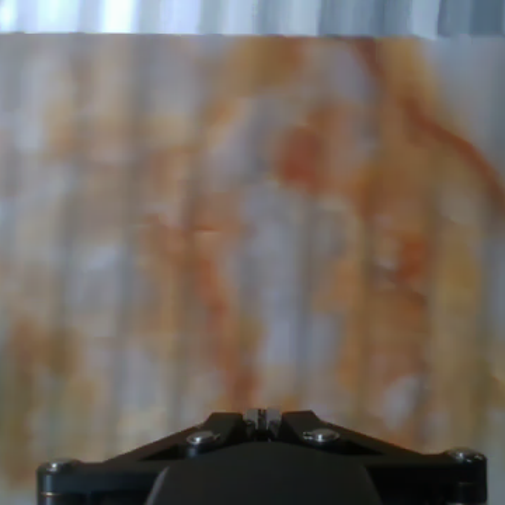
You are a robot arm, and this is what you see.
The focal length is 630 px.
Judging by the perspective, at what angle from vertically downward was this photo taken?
Roughly 1°.
